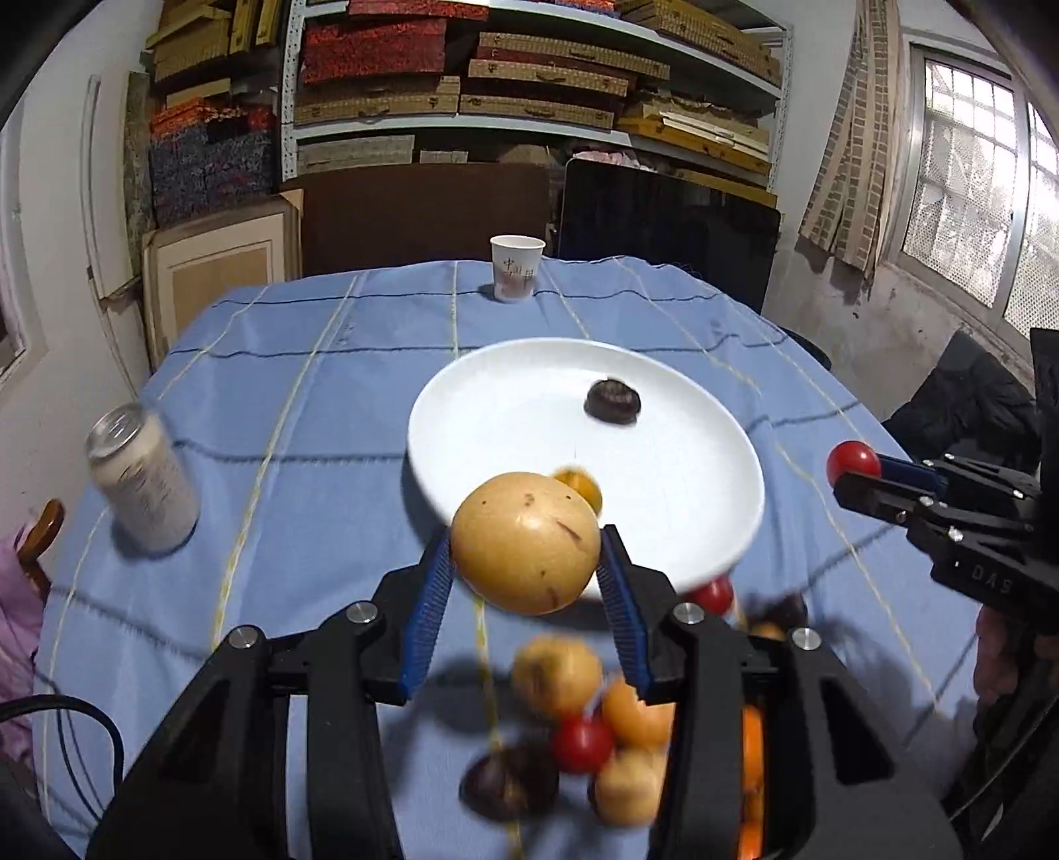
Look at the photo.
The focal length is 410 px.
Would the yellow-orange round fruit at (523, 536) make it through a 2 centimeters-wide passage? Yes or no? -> no
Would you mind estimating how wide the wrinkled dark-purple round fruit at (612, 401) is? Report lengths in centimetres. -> about 4.6 centimeters
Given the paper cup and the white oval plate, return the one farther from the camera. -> the paper cup
